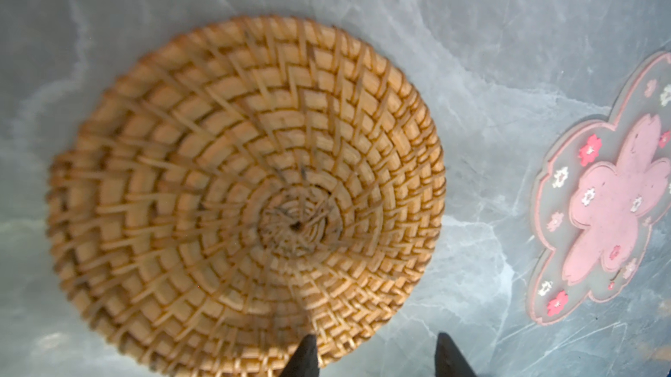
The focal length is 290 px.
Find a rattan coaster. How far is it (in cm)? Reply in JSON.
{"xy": [247, 196], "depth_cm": 8.1}
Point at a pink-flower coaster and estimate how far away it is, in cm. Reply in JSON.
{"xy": [617, 167], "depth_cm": 16.6}
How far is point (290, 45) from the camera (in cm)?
7.4
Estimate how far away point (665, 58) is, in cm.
15.3
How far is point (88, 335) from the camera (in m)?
0.078
